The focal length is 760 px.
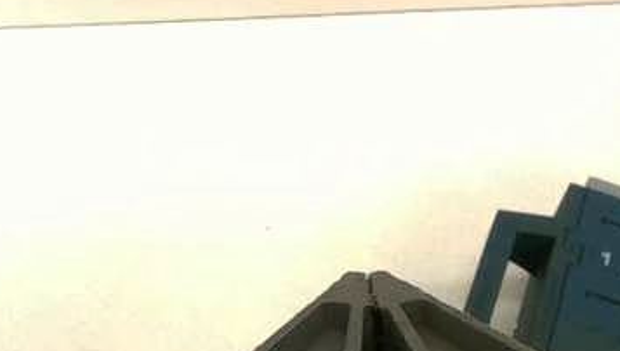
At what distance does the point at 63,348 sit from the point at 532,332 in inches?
11.06

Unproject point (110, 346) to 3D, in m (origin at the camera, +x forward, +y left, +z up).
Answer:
(0.472, 0.124, -0.107)

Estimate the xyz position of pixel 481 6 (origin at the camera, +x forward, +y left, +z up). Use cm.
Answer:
(70.8, -16.3, 16.1)

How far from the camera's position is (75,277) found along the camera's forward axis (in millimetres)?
501

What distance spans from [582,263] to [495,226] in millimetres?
52

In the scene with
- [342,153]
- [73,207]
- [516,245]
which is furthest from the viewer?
[342,153]

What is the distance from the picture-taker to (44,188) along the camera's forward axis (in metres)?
0.546

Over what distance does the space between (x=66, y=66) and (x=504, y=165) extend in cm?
36.5

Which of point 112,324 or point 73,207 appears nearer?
point 112,324

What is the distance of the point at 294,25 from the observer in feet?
2.223

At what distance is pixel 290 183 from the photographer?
56.1 cm

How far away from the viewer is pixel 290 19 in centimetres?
68.2

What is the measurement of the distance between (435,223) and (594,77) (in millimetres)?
227

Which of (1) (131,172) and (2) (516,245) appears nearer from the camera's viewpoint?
(2) (516,245)

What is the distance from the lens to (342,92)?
0.625 metres

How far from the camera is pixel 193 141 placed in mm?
583

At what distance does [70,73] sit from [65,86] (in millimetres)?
14

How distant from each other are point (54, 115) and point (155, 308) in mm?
196

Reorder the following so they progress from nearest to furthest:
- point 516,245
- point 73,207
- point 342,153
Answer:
point 516,245 → point 73,207 → point 342,153

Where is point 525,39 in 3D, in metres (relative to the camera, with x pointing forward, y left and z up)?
(0.683, -0.197, 0.125)

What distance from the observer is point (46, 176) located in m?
0.553

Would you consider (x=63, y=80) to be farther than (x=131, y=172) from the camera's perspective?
Yes

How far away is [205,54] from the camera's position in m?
0.647
